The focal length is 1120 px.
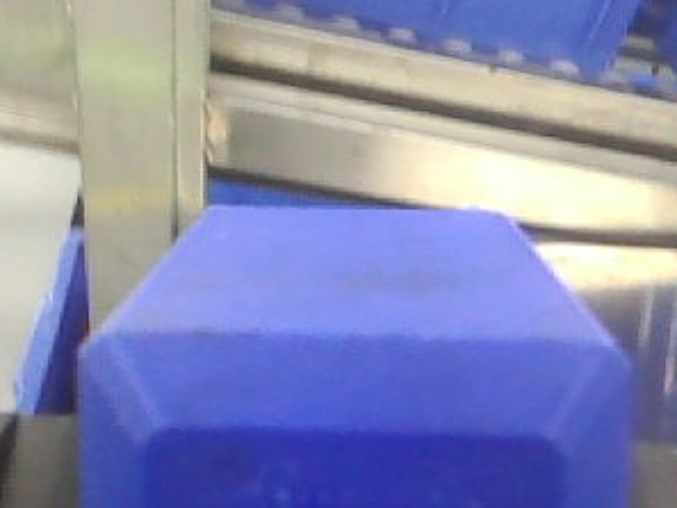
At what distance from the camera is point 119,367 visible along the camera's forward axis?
84 millimetres

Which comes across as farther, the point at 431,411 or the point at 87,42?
the point at 87,42

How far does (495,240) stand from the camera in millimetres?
125

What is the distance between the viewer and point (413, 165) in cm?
60.2

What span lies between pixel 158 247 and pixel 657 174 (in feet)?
0.917

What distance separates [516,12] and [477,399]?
0.637 metres

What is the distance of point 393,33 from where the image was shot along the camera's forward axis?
2.171 ft

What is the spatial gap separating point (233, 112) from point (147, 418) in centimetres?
50.4

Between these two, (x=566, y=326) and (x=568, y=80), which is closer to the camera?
(x=566, y=326)

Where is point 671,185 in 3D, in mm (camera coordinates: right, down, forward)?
(184, -38, 629)

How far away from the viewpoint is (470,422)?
0.258 ft

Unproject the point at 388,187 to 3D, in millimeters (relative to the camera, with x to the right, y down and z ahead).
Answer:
(27, -36, 606)

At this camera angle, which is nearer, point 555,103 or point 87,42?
point 87,42

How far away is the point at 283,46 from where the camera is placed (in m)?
0.603

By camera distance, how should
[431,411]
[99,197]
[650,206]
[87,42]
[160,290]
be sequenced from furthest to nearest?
[650,206], [99,197], [87,42], [160,290], [431,411]

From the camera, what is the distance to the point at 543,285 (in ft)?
0.332

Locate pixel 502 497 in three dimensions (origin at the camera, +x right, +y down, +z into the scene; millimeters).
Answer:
(11, 17, 79)

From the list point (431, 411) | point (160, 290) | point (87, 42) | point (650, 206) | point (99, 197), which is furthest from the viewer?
point (650, 206)

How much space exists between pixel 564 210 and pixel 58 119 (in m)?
0.283

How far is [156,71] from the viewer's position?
1.803 feet

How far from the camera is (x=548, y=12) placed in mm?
693

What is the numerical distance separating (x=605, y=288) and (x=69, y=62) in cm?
30.5

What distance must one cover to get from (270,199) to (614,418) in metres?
0.546
